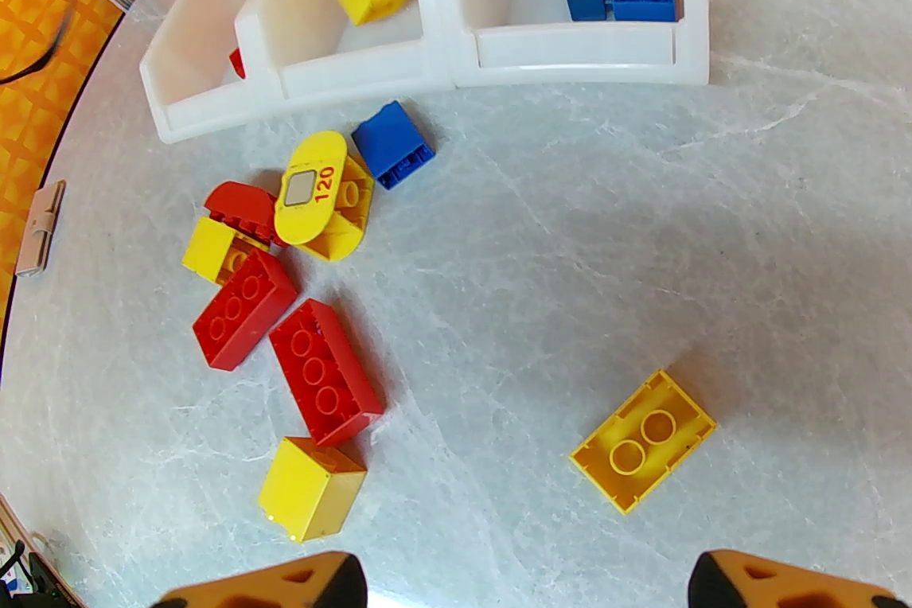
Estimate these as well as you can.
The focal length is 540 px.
Input: After mirroring the image top-to-bottom, is the square yellow brick at [313, 484] on the left or right side?
Output: Left
Input: A curtain is raised over the photo from its bottom edge. Which of the red lego at [327, 379] or the square yellow brick at [313, 484] gets covered first?
Output: The square yellow brick
